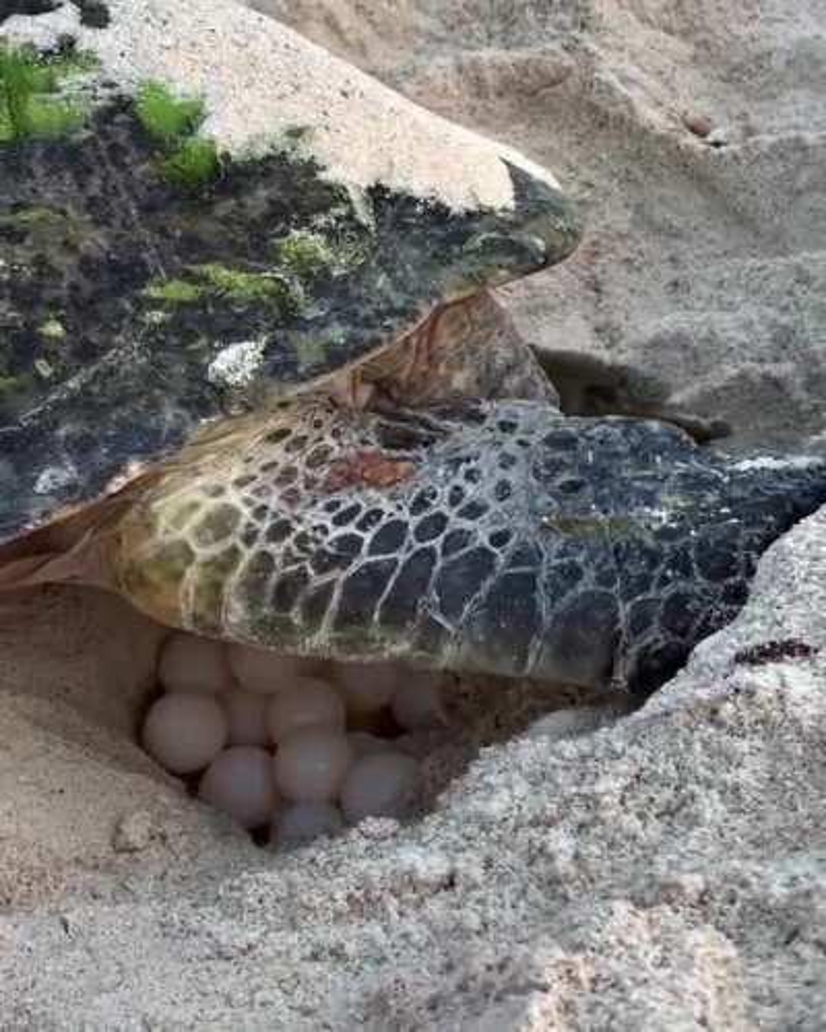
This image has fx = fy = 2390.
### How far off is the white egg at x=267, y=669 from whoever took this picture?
roughly 120.7 centimeters

